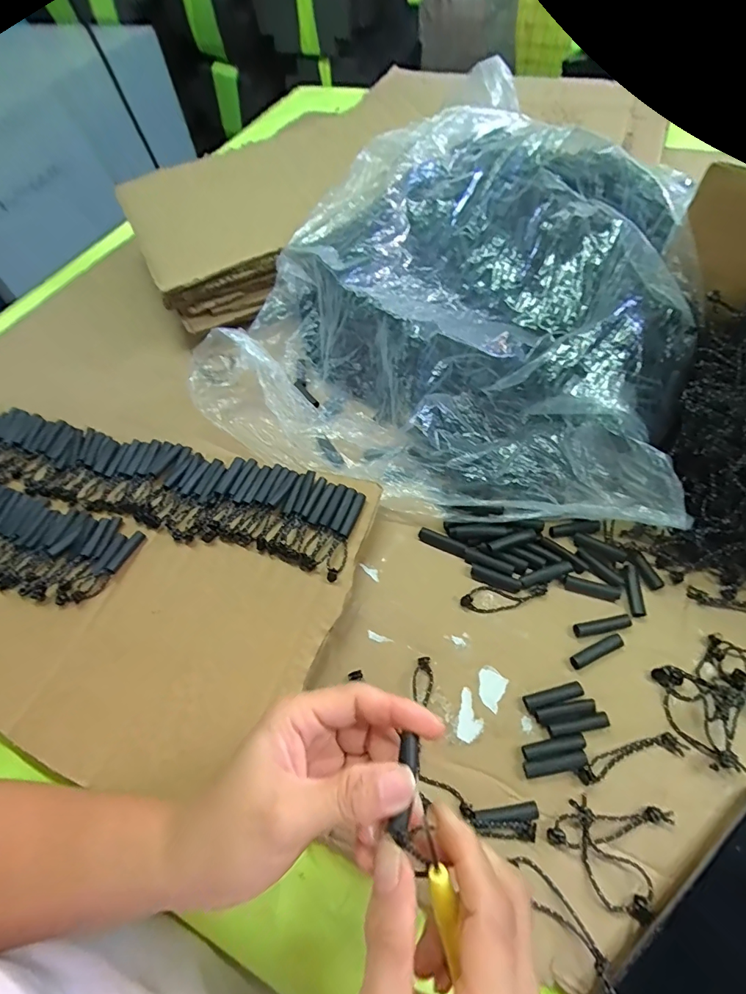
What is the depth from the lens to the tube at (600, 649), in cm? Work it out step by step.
Edge pixels: (571, 665), (622, 638)
Actual size parallel to the image plane ≈ 3.9 cm
Apparent size = √((622 - 571)² + (665 - 638)²) = 58 px
Focal length ≈ 450 px
Distance = focal length · actual size / apparent size = 450 · 3.9 / 58 = 30.3 cm
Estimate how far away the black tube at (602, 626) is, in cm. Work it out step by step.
Edge pixels: (572, 632), (632, 620)
Actual size parallel to the image plane ≈ 4.2 cm
Apparent size = √((632 - 572)² + (632 - 620)²) = 61 px
Distance = focal length · actual size / apparent size = 450 · 4.2 / 61 = 31.0 cm
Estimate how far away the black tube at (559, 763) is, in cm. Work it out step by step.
Edge pixels: (524, 772), (587, 759)
Actual size parallel to the image plane ≈ 3.9 cm
Apparent size = √((587 - 524)² + (772 - 759)²) = 64 px
Distance = focal length · actual size / apparent size = 450 · 3.9 / 64 = 27.4 cm
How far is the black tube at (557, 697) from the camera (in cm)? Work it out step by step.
Edge pixels: (524, 706), (582, 687)
Actual size parallel to the image plane ≈ 3.9 cm
Apparent size = √((582 - 524)² + (706 - 687)²) = 61 px
Distance = focal length · actual size / apparent size = 450 · 3.9 / 61 = 28.8 cm
